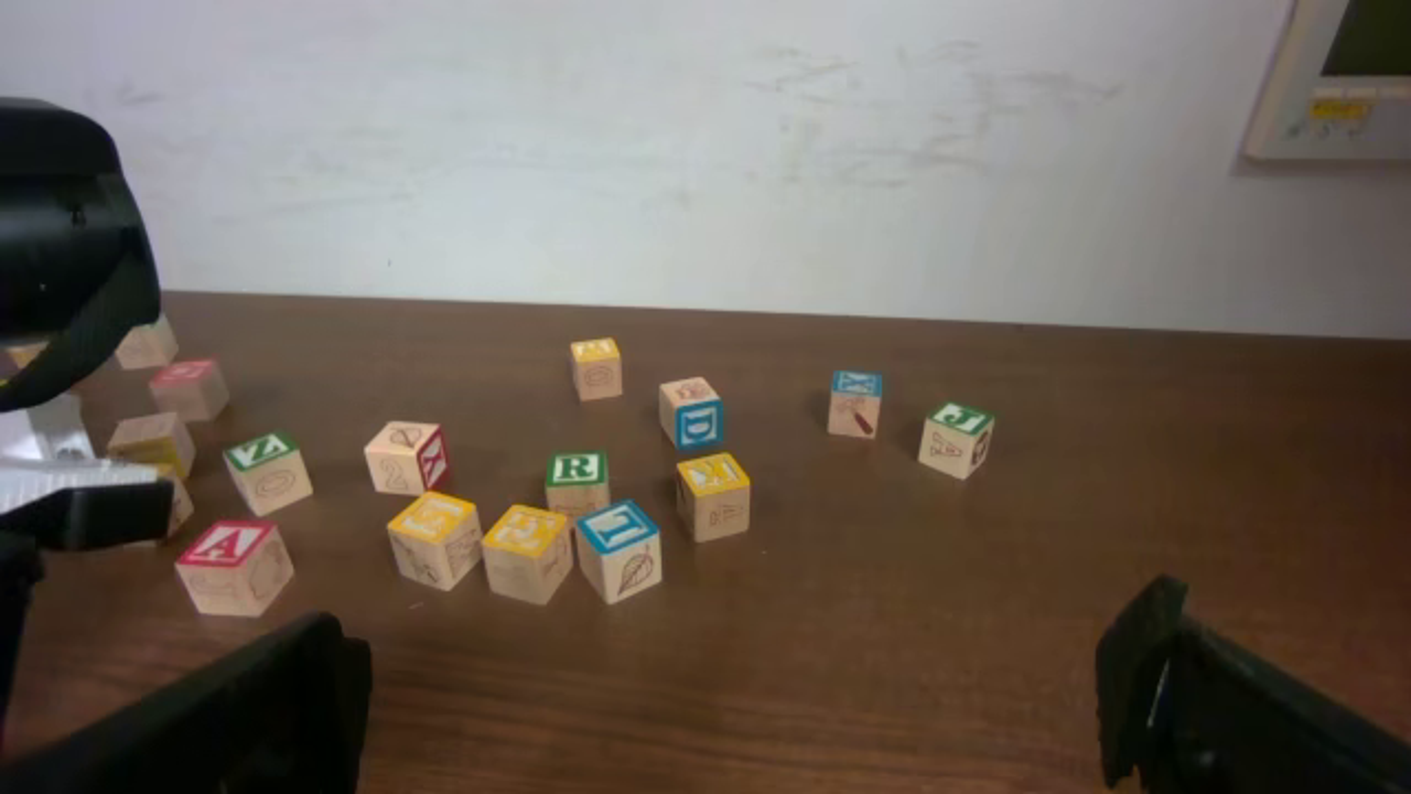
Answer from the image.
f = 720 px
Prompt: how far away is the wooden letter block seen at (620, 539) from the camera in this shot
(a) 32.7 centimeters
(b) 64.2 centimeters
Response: (a) 32.7 centimeters

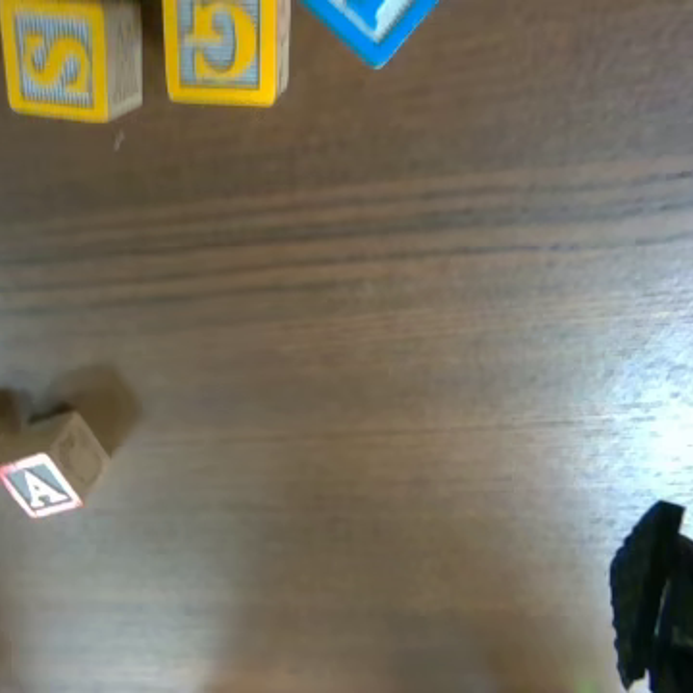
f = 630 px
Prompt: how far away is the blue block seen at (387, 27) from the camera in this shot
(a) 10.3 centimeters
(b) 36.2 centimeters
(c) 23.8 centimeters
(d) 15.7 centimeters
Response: (d) 15.7 centimeters

